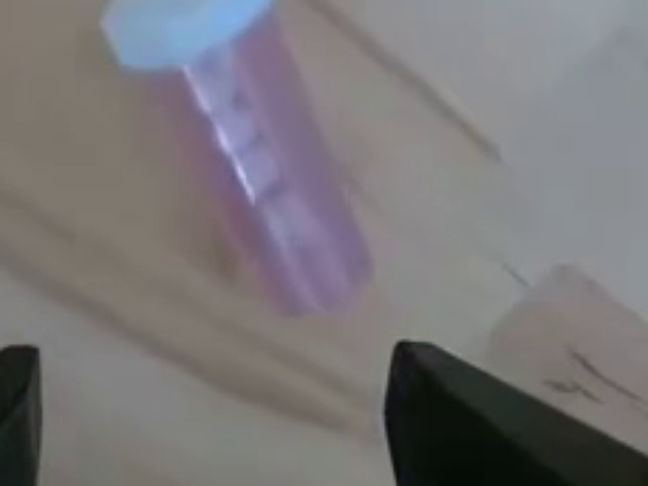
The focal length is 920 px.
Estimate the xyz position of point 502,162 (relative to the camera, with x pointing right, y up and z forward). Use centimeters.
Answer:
(3.3, 1.6, 19.0)

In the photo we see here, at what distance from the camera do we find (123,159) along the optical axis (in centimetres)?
16.0

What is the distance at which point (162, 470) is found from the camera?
0.644 ft

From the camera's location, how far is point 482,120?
0.184 meters

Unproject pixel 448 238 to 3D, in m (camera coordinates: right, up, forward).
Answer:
(0.024, 0.001, 0.194)

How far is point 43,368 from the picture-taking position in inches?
6.84

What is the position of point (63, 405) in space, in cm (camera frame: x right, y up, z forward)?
(-5.2, -3.3, 17.9)

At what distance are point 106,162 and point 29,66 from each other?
2.2 cm

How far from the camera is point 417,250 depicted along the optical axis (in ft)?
0.632

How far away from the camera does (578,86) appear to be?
7.41 inches

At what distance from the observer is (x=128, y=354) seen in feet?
0.587

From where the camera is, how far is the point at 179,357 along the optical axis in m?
0.184

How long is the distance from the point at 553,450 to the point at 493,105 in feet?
0.361

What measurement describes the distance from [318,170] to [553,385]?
0.086 meters

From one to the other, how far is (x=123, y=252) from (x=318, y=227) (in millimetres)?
38

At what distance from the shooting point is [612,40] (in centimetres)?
18.6

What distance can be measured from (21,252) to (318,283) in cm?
6.0
